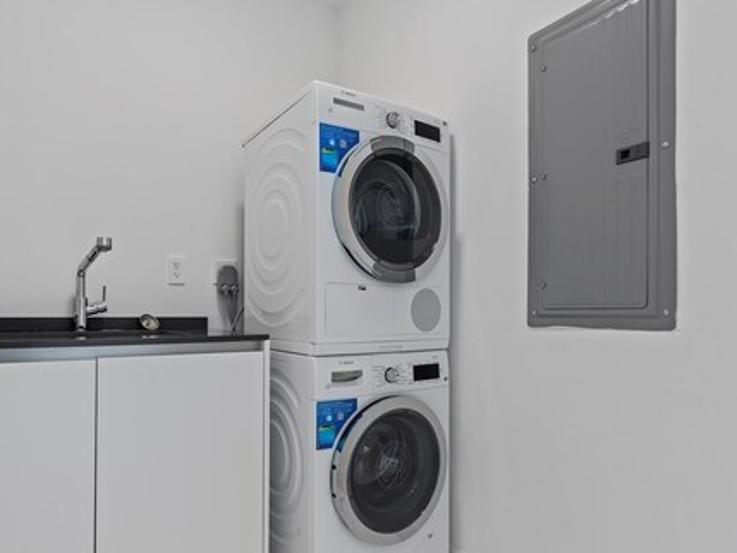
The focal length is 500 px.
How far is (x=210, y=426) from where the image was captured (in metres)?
1.46

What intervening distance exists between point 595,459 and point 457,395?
527mm

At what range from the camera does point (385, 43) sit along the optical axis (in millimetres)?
2367

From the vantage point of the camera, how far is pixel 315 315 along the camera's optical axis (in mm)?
1590

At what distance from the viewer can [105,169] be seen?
192cm

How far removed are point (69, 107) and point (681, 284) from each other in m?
2.11

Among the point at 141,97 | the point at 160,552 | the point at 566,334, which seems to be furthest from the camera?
the point at 141,97

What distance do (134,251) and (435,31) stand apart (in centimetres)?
152

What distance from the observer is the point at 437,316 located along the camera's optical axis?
1.91m

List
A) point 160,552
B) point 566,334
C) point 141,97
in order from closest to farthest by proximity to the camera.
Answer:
1. point 160,552
2. point 566,334
3. point 141,97

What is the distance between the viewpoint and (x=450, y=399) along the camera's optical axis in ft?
6.50

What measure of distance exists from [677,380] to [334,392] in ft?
3.00

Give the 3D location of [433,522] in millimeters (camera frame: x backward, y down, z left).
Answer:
(-1847, 889, -224)

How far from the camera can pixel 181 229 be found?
211 centimetres

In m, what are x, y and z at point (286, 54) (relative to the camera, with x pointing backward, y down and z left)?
(-2.50, -1.11, 0.42)

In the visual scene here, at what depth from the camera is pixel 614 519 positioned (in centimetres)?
149

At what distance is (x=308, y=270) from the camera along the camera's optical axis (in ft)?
5.32

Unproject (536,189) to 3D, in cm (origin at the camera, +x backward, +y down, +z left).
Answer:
(-171, -28, -52)

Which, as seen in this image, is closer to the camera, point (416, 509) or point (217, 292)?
point (416, 509)

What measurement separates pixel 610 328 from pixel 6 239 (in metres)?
2.02

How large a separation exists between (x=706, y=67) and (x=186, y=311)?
1.88m

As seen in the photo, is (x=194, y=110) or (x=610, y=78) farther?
(x=194, y=110)

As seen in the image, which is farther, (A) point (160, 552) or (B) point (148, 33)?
(B) point (148, 33)
